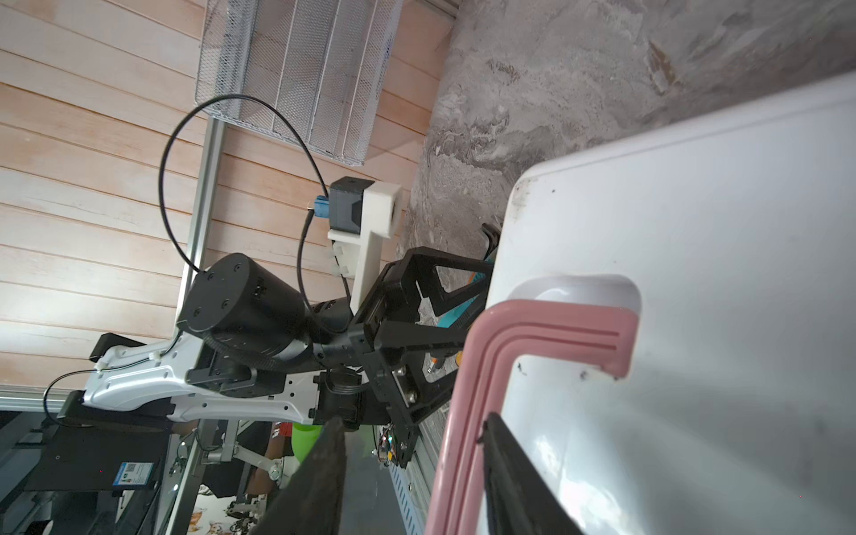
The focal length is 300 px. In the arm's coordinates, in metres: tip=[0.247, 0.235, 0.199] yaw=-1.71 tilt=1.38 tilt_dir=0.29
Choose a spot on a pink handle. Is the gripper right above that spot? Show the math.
Pink handle: pixel (581, 333)
Spot straight below the gripper: (474, 437)
Error right in the picture: about 0.036 m
Error up in the picture: about 0.026 m
Picture right, in the arm's axes = (cos(yaw), sin(yaw)) = (cos(-1.71), sin(-1.71)) = (-0.139, -0.990)
Picture up, in the arm's axes = (-sin(yaw), cos(yaw)) = (0.990, -0.139)
Move = error right * picture right + error up * picture up = 0.036 * (-0.139, -0.990) + 0.026 * (0.990, -0.139) = (0.021, -0.039) m
Goal = tip + move = (0.247, 0.235) + (0.021, -0.039) = (0.268, 0.196) m
Length of the move = sqrt(0.021^2 + (-0.039)^2) = 0.044 m
Lined up (within 0.02 m)? 0.044 >= 0.02, so no
